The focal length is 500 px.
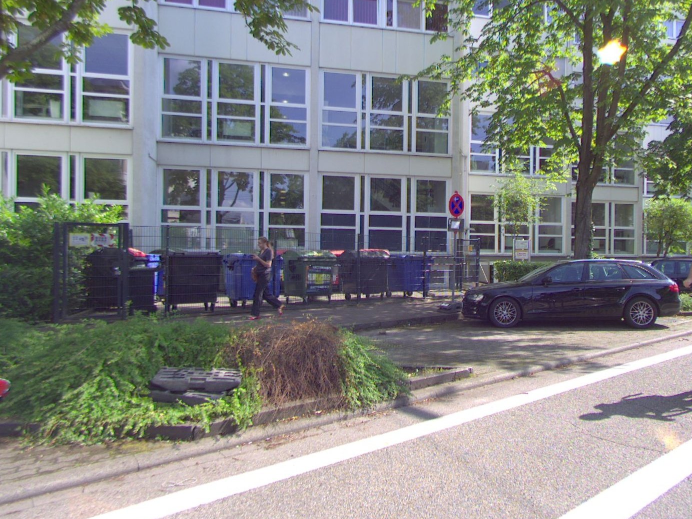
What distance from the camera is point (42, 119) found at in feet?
50.8

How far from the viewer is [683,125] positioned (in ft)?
68.6

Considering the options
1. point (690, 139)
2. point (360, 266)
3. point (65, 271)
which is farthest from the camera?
point (690, 139)

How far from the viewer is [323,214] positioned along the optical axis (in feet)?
60.2

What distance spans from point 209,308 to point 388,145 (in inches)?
440

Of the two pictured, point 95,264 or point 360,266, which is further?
point 360,266

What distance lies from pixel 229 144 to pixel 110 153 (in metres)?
3.76

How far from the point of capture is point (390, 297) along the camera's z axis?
50.5 feet

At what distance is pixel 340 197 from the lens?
2281cm

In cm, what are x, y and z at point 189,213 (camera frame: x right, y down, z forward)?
(-551, -158, 1816)

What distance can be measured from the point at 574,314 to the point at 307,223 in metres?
10.5

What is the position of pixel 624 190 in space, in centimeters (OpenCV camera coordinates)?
(1519, -360, 2586)

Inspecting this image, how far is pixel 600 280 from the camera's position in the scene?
10.0 m

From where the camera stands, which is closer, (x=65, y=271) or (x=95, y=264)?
(x=65, y=271)

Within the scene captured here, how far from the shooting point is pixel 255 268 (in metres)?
11.4

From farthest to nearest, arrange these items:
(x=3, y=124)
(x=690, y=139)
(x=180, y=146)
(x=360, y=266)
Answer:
(x=690, y=139), (x=180, y=146), (x=3, y=124), (x=360, y=266)

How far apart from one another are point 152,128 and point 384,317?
10678 mm

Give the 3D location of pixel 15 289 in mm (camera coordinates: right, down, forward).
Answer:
(-5931, 507, 9493)

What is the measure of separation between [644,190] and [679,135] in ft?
16.9

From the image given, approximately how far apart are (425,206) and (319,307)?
11166 millimetres

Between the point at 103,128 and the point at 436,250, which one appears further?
the point at 436,250

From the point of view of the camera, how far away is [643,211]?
30374 millimetres

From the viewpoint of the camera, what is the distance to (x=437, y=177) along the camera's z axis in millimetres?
18904
